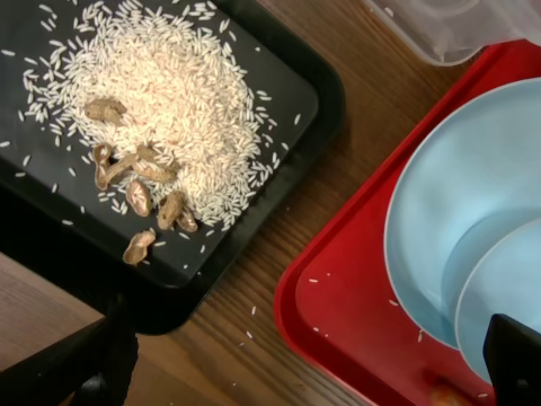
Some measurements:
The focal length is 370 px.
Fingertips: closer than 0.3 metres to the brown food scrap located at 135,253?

yes

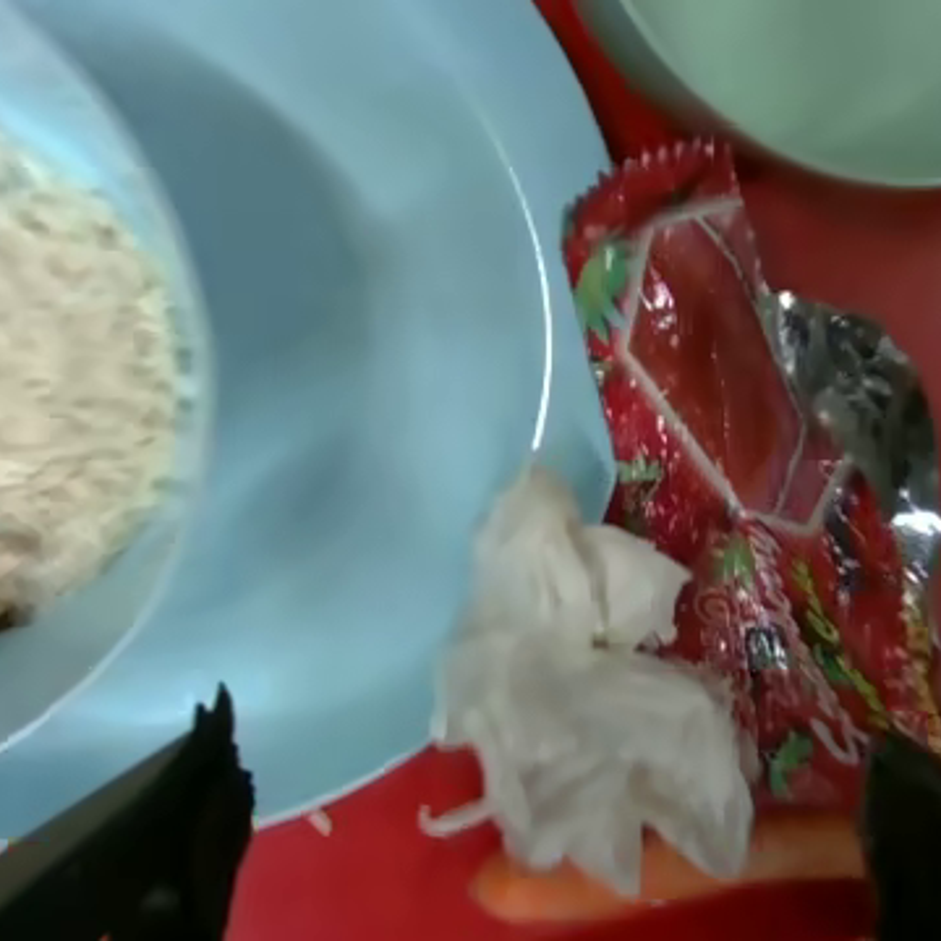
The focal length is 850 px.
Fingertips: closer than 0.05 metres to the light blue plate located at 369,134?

no

